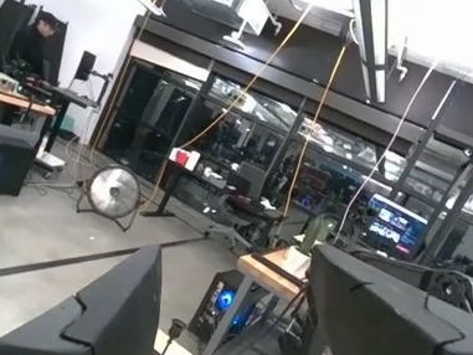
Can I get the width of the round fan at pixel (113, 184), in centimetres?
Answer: 55.8 centimetres
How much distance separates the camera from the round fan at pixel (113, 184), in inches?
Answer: 170.6 inches
